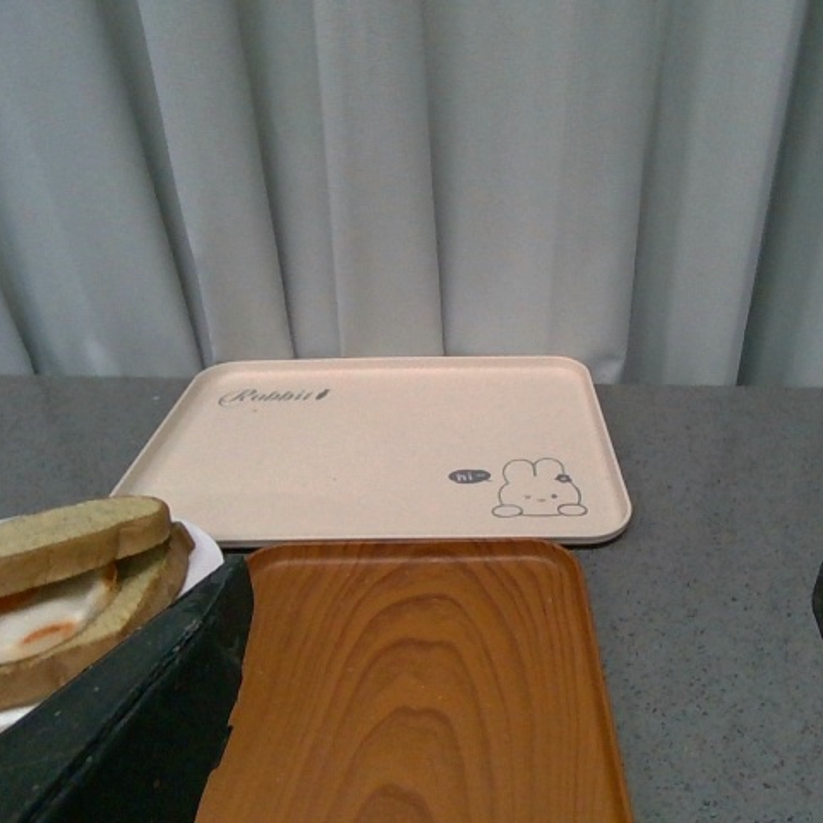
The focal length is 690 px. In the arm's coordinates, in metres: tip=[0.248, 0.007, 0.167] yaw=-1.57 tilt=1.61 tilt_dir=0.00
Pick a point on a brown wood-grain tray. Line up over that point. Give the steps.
Brown wood-grain tray: at (422, 678)
Where the gripper would land: below the image
Error right in the image ≈ -0.038 m
Error up in the image ≈ 0.182 m
Image right, in the arm's axes = (cos(yaw), sin(yaw)) = (cos(-1.57), sin(-1.57)) = (0.001, -1.000)
Image up, in the arm's axes = (-sin(yaw), cos(yaw)) = (1.000, 0.001)
Move = error right × image right + error up × image up = -0.038 × (0.001, -1.000) + 0.182 × (1.000, 0.001) = (0.182, 0.038) m
Goal = tip + move = (0.248, 0.007) + (0.182, 0.038) = (0.430, 0.045) m
Distance to move = √(0.182² + 0.038²) = 0.186 m
Already lined up (within 0.02 m)? 0.186 ≥ 0.02, so no
